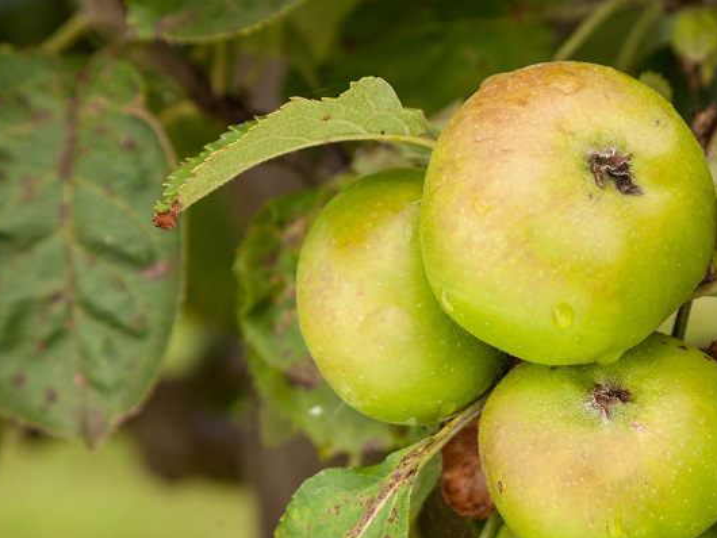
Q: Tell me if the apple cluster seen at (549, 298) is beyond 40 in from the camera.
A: No
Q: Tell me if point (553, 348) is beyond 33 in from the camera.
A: No
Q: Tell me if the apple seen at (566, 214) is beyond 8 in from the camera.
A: Yes
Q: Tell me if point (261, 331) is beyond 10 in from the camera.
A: Yes
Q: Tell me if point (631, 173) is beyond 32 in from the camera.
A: No
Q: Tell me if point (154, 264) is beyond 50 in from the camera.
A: No
